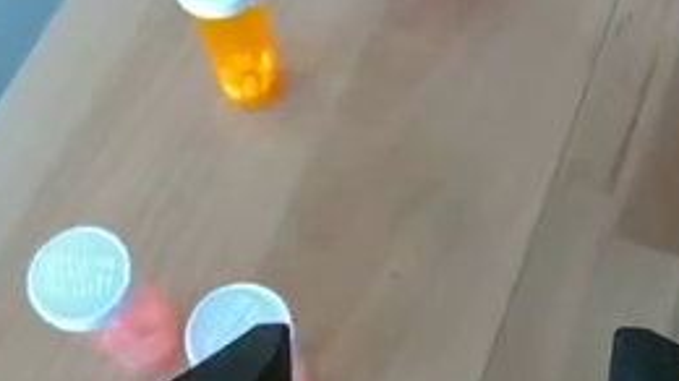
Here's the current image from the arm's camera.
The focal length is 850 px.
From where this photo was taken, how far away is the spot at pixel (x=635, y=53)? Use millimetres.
roughly 465 mm
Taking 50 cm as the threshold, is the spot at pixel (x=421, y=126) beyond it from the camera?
no
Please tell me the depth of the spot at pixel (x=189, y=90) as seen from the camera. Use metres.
roughly 0.306 m
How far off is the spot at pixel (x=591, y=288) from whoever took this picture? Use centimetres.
roughly 41.1 cm
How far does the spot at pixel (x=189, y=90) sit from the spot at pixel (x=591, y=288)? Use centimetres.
roughly 22.3 cm
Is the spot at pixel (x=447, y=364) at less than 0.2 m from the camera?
no
